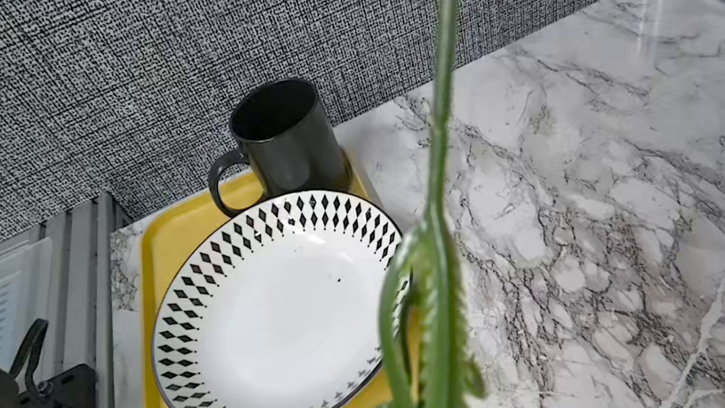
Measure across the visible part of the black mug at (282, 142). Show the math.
Real size ≈ 10.3 cm
Opposite edges: (218, 157), (332, 131)
Size in the image = √((332 - 218)² + (157 - 131)²) = 117 px
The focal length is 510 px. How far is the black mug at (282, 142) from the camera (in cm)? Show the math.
Distance from the camera = focal length · real size / size in the image = 510 · 10.3 / 117 = 44.9 cm
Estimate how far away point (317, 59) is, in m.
0.611
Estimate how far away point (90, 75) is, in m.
0.522
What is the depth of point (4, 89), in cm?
49.8
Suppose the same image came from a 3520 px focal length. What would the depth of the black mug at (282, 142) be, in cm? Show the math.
Distance from the camera = focal length · real size / size in the image = 3520 · 10.3 / 117 = 309.9 cm
